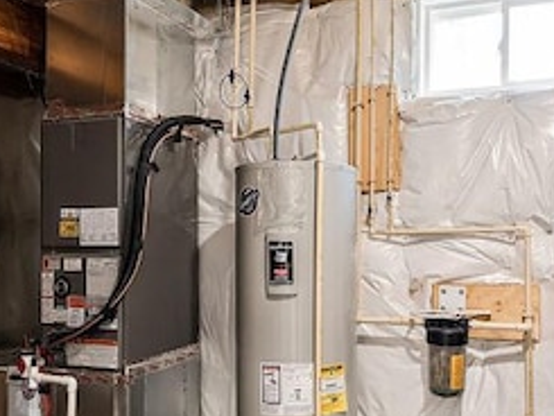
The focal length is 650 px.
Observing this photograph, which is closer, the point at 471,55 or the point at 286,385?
the point at 286,385

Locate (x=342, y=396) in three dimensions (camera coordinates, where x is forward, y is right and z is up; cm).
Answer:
(263, 28, -79)

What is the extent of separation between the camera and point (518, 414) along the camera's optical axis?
9.28ft

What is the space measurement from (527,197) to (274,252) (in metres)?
1.21

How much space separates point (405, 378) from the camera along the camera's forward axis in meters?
3.07

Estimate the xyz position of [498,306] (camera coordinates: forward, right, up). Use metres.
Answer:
(2.86, 1.03, -0.46)

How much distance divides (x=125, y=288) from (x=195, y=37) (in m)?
1.47

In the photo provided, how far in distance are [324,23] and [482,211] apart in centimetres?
127

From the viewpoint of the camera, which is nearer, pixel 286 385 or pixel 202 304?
pixel 286 385

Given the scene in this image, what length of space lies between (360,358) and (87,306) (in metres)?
1.32

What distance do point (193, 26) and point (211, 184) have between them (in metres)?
0.82

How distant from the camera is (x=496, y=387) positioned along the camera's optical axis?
289 cm

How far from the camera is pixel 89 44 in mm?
3056

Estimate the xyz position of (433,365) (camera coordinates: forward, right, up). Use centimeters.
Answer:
(285, 72, -72)

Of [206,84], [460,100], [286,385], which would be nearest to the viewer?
[286,385]

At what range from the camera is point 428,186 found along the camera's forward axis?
10.2 ft

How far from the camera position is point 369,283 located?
318 centimetres

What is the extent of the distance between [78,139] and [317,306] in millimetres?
1327

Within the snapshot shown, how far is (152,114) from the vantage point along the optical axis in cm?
313

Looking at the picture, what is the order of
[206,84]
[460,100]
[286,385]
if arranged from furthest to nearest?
[206,84] → [460,100] → [286,385]

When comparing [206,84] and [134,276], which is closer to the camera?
[134,276]

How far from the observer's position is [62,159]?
3064 mm

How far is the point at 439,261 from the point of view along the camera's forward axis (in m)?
3.05
